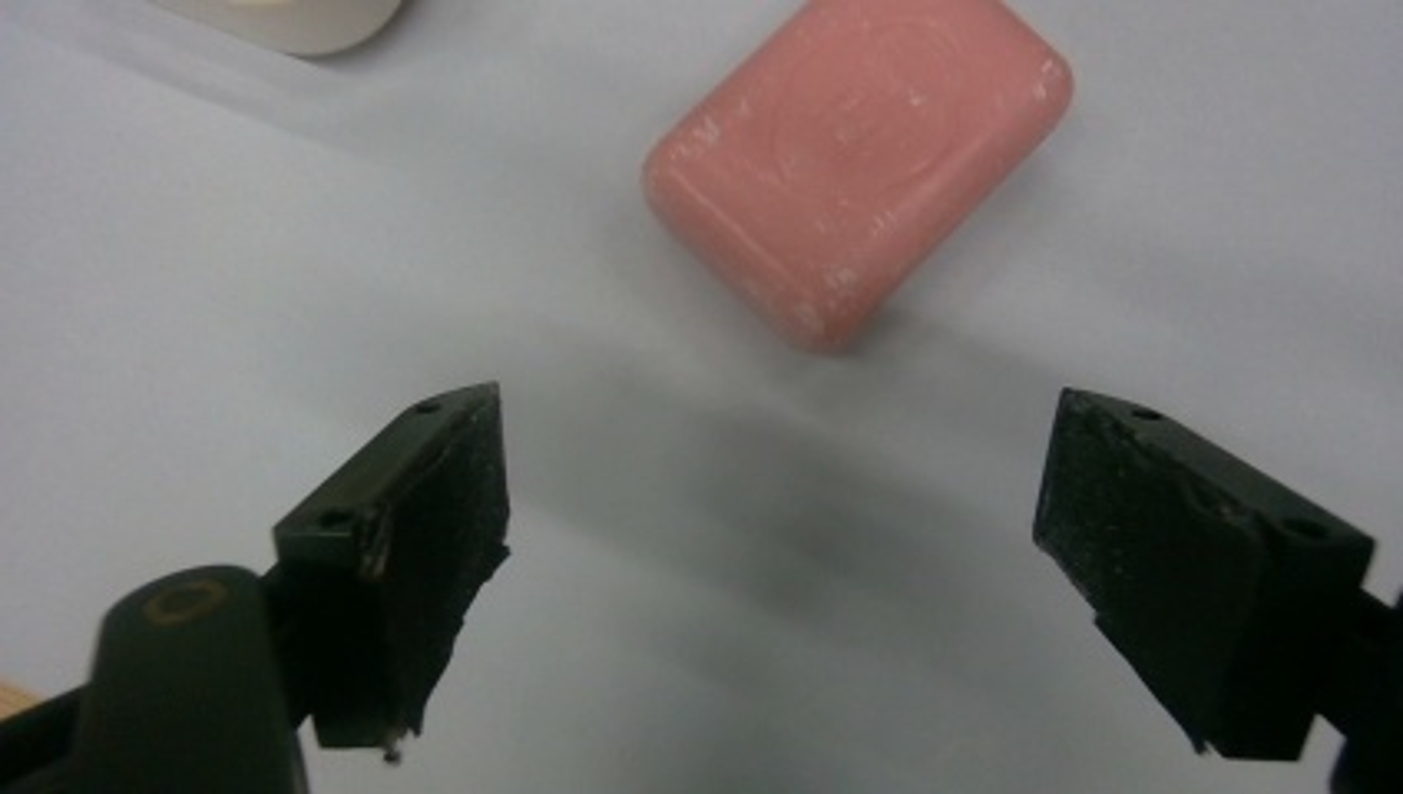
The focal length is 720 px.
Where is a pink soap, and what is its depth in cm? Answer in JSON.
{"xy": [858, 160], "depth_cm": 13.2}
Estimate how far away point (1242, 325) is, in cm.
15.9
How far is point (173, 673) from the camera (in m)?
0.053
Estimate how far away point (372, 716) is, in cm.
6.9
